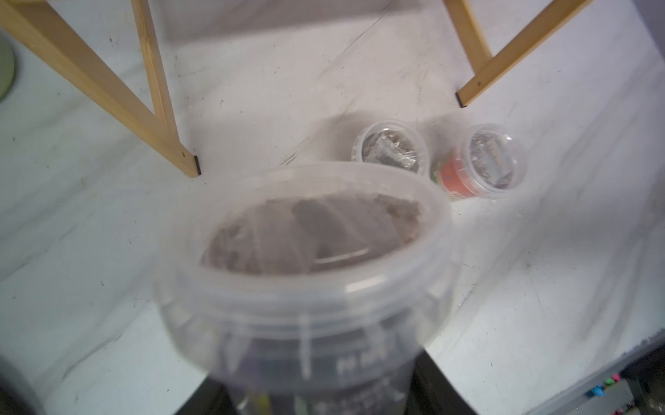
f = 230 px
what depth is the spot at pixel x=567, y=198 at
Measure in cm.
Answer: About 30.9 cm.
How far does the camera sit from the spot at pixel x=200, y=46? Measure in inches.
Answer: 10.5 in, roughly.
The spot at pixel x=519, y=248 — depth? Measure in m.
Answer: The depth is 0.284 m.
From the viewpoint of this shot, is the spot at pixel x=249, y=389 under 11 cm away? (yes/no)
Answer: yes
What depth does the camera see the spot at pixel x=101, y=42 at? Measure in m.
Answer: The spot at pixel x=101, y=42 sits about 0.250 m away.
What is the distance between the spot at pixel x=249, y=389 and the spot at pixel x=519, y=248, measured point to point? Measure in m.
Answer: They're about 0.335 m apart.
